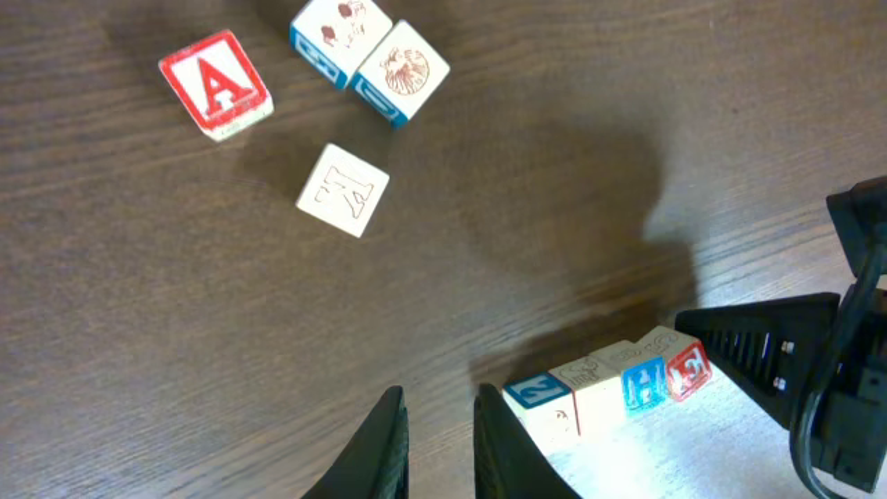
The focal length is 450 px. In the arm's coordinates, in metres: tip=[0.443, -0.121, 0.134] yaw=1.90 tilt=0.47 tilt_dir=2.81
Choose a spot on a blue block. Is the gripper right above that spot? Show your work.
Blue block: pixel (645, 386)
Where the gripper would land: (358, 290)
Offset right in the picture ≈ 0.159 m
Offset up in the picture ≈ -0.057 m
Picture right, in the arm's axes = (cos(yaw), sin(yaw)) = (cos(1.90), sin(1.90)) = (-0.323, 0.946)
Picture up, in the arm's axes = (-sin(yaw), cos(yaw)) = (-0.946, -0.323)
Move = offset right * picture right + offset up * picture up = 0.159 * (-0.323, 0.946) + (-0.057) * (-0.946, -0.323) = (0.003, 0.169) m
Goal = tip + move = (0.443, -0.121) + (0.003, 0.169) = (0.446, 0.048) m
Distance to move = sqrt(0.003^2 + 0.169^2) = 0.169 m
Lined up (within 0.02 m)? 0.169 >= 0.02, so no
